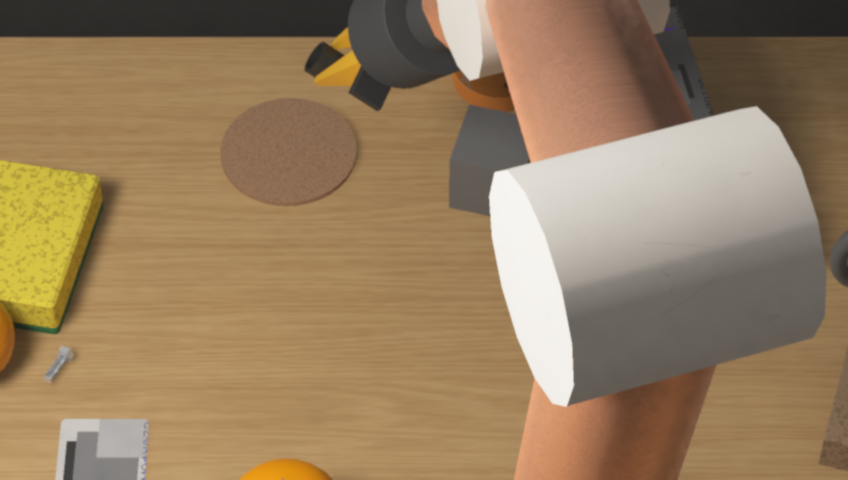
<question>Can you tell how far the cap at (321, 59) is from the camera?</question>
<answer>1.58 m</answer>
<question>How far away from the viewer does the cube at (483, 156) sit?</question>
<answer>1.69 m</answer>
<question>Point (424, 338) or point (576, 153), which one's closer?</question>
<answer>point (576, 153)</answer>
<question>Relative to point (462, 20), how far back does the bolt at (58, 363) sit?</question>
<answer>0.29 m</answer>
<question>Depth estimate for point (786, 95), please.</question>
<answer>1.79 m</answer>
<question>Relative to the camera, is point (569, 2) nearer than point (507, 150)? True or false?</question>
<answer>true</answer>
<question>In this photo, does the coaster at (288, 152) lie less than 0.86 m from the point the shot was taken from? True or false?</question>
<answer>false</answer>
